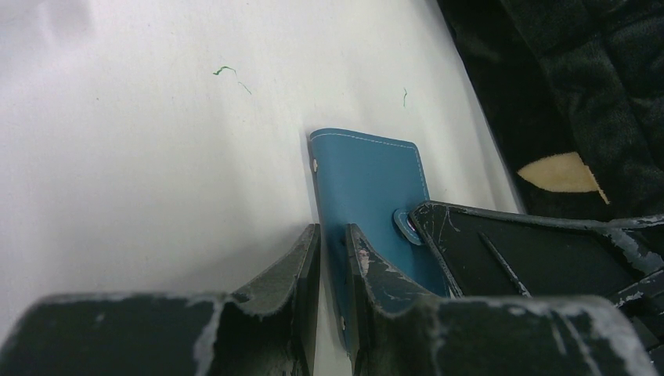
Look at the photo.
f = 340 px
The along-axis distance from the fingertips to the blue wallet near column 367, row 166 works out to 39 mm.
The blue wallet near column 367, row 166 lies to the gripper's right.
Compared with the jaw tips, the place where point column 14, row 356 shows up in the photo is lower.
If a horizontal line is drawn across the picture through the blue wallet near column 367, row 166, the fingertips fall below it.
